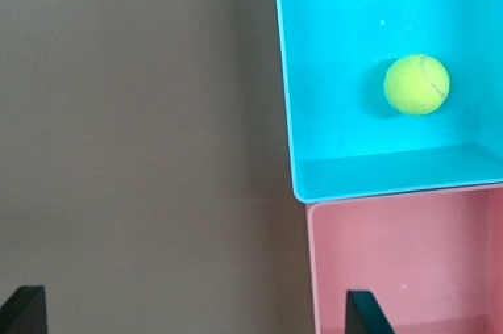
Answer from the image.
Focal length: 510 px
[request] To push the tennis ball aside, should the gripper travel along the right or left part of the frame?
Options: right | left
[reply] right
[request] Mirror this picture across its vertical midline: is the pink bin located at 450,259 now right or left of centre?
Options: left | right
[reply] left
